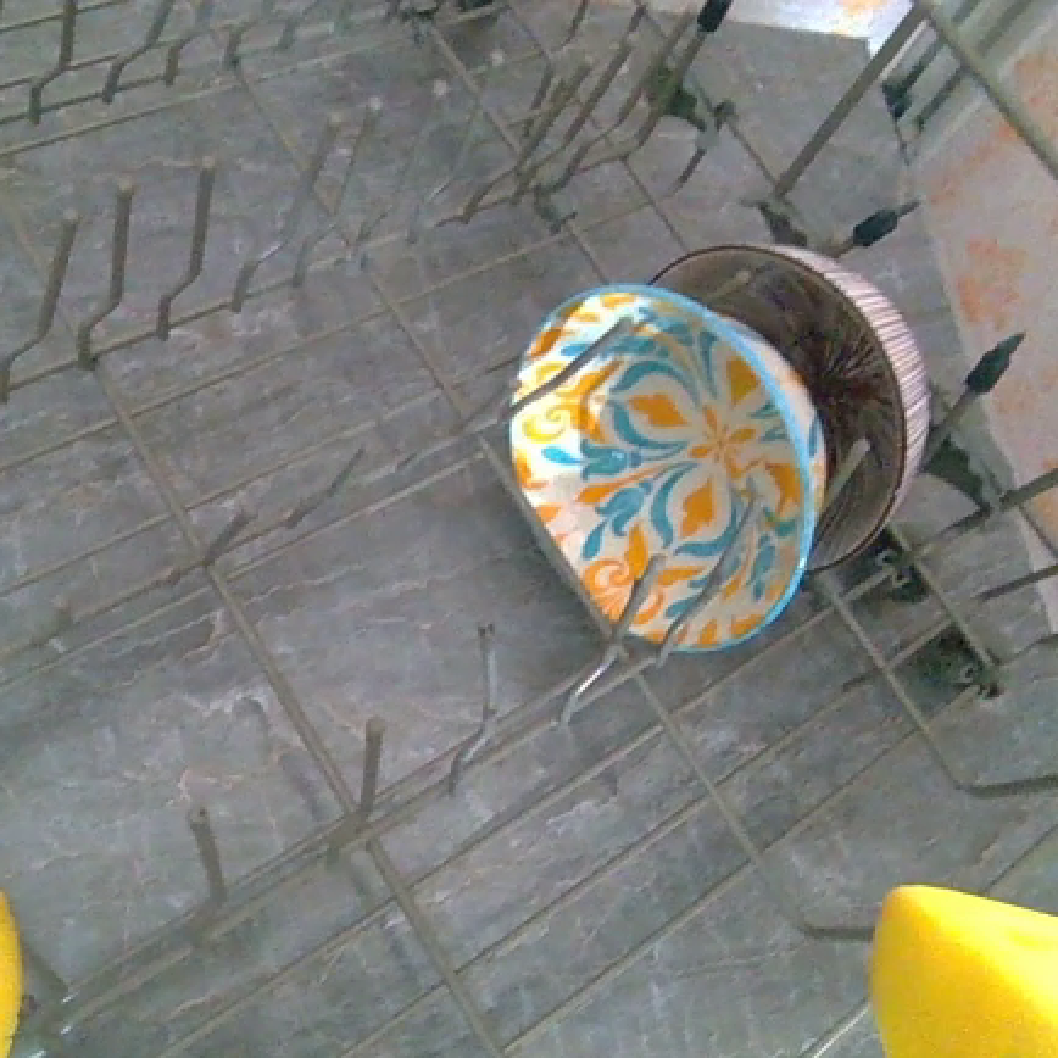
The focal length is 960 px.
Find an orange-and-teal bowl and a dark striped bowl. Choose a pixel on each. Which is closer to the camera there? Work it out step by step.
Orange-and-teal bowl: at (666, 466), depth: about 35.2 cm
Dark striped bowl: at (861, 366), depth: about 28.2 cm
Comparison: 28.2 < 35.2
Answer: dark striped bowl
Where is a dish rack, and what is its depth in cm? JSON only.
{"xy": [145, 488], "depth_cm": 35.4}
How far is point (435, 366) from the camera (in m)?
0.386
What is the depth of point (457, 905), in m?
0.326
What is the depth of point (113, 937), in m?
0.300
